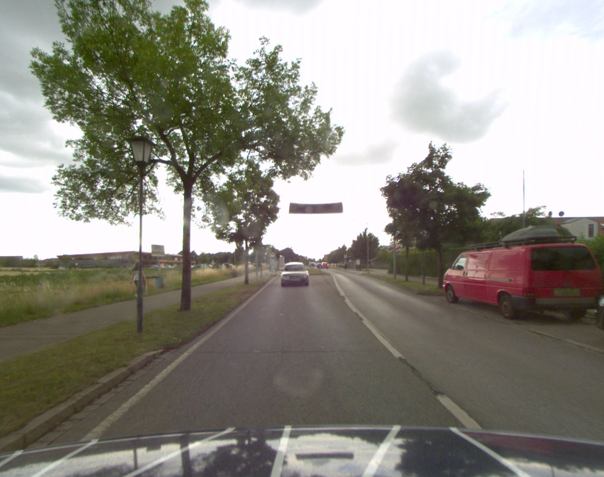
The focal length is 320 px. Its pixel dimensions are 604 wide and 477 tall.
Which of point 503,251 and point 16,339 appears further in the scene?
point 503,251

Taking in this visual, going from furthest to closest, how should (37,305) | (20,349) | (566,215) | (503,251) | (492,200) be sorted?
(566,215) → (492,200) → (37,305) → (503,251) → (20,349)

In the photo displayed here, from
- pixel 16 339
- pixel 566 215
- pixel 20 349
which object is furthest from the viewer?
pixel 566 215

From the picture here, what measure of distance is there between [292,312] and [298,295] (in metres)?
4.89

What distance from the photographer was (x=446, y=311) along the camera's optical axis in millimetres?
10798

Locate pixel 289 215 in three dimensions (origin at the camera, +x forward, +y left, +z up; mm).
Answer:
(26932, 1052, 1882)

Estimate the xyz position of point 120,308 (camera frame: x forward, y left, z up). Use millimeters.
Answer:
(11939, 6999, -2700)

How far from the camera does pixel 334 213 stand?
26.7m

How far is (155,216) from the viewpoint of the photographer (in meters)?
11.4

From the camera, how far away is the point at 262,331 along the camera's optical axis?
7545 millimetres

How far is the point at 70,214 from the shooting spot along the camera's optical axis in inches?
373

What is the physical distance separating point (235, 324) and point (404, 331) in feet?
13.9

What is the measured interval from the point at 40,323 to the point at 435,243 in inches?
608

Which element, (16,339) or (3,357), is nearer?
(3,357)

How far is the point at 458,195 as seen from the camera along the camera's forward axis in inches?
524

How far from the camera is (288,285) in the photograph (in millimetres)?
21391

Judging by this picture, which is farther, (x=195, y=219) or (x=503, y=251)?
(x=195, y=219)

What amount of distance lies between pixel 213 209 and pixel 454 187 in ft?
34.8

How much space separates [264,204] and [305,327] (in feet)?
50.1

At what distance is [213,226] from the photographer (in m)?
12.0

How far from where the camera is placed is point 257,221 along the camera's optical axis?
848 inches

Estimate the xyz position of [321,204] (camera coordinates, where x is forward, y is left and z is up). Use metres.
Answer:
(26.49, -1.55, 2.66)

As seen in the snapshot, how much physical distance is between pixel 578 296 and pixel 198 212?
11.7 m
